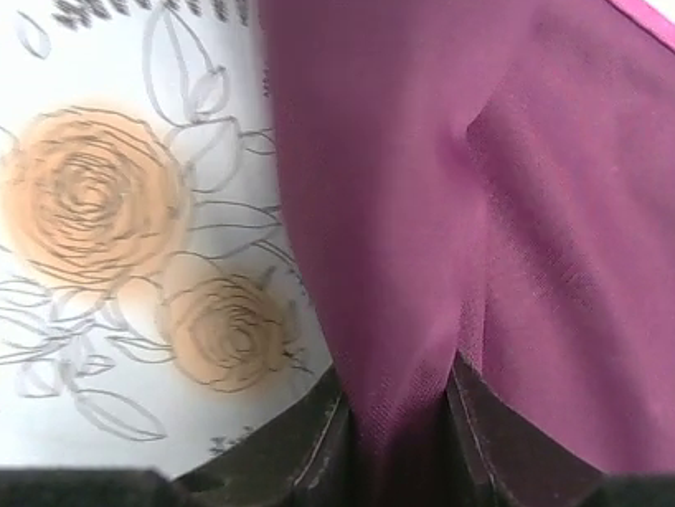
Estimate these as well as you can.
- depth to the spot at (462, 189): 0.142 meters.
- the spot at (490, 344) camera distance: 0.151 meters.
- the spot at (387, 123) distance from viewpoint: 0.134 meters.
- the spot at (28, 47) distance from the spot at (632, 199): 0.140 meters.
- the spot at (155, 129) camera range: 0.147 meters.
- distance between the spot at (155, 129) and the spot at (15, 83): 0.030 meters.
